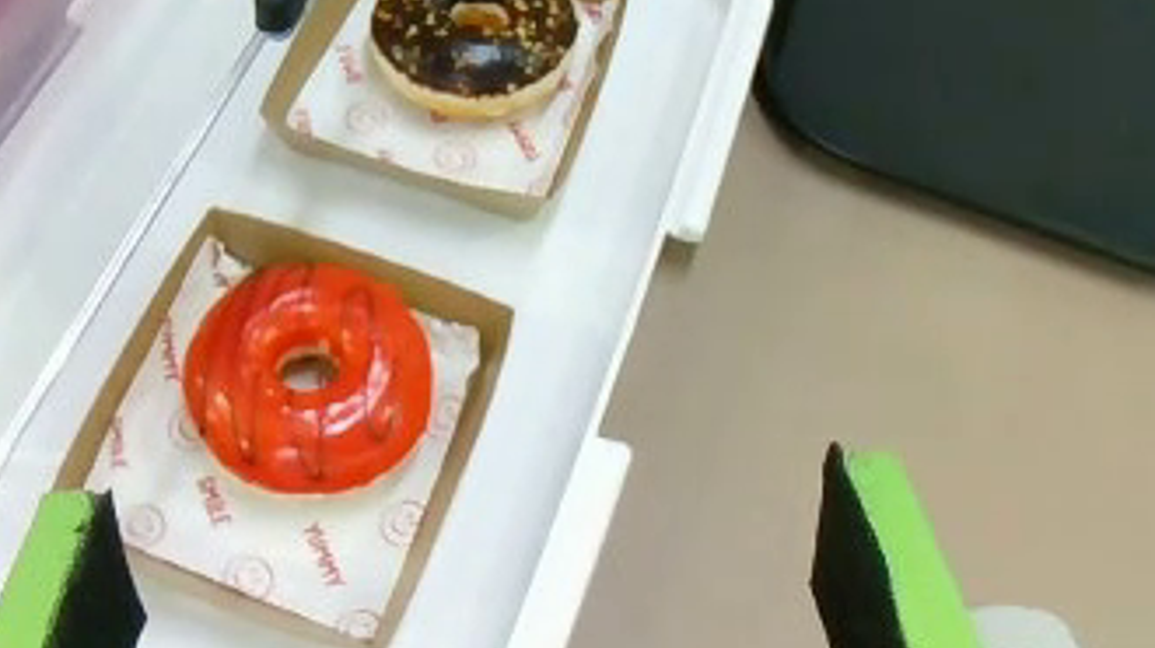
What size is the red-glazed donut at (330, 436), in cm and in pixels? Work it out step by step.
Actual span: about 9.1 cm
Opposite edges: (183, 378), (428, 378)
Span in pixels = 428 - 183 = 245 px
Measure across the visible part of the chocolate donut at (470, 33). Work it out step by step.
Actual span: about 9.3 cm
Opposite edges: (372, 31), (575, 31)
Span in pixels = 575 - 372 = 203 px
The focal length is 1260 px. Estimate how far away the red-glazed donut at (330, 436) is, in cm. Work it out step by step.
Depth = focal length * actual span / span in pixels = 1260 * 9.1 / 245 = 46.8 cm
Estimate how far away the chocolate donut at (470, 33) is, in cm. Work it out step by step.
Depth = focal length * actual span / span in pixels = 1260 * 9.3 / 203 = 57.7 cm
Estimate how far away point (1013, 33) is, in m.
0.61
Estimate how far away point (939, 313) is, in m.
0.52
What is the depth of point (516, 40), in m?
0.57
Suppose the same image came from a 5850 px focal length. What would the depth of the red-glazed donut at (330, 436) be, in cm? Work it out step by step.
Depth = focal length * actual span / span in pixels = 5850 * 9.1 / 245 = 217.3 cm
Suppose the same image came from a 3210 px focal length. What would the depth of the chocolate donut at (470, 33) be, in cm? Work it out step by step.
Depth = focal length * actual span / span in pixels = 3210 * 9.3 / 203 = 147.1 cm
